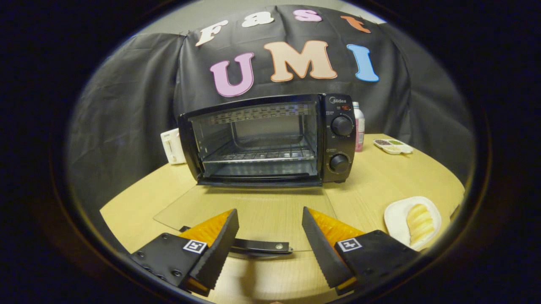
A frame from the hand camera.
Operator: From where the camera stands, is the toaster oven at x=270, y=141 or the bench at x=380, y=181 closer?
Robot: The bench
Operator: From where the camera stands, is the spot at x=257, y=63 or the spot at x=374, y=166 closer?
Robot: The spot at x=374, y=166
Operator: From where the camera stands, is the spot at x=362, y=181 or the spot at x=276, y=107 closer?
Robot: The spot at x=276, y=107
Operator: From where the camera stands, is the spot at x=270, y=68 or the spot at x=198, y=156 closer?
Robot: The spot at x=198, y=156
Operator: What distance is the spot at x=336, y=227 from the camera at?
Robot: 95 millimetres
